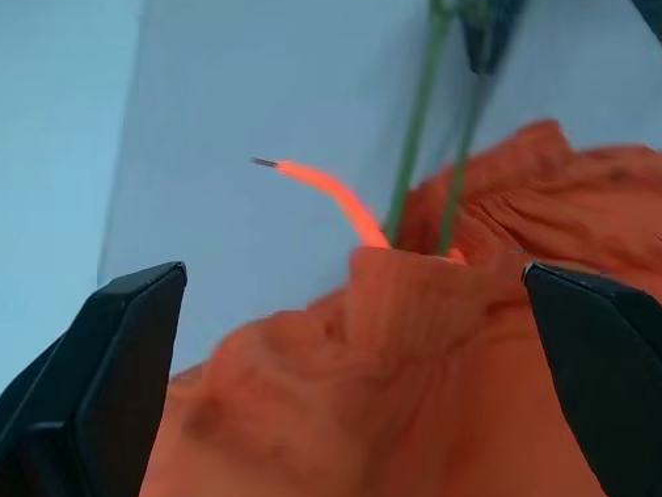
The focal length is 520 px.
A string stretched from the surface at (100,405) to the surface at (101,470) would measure 0.9 cm.
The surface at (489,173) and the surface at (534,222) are 3.3 cm apart.
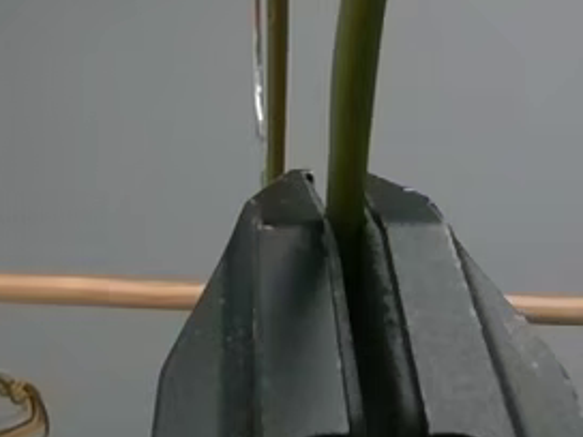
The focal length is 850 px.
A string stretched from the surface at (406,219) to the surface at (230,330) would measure 2.0 cm.
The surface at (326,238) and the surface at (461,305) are 1.3 cm apart.
